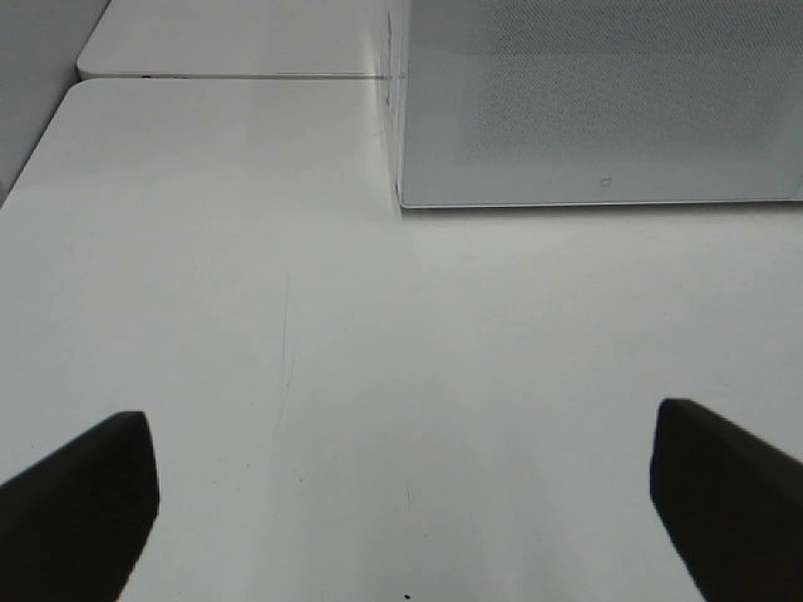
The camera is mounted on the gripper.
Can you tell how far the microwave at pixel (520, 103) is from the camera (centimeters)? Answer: 47.2 centimetres
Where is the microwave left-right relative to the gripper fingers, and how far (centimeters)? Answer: right by 9.7 centimetres
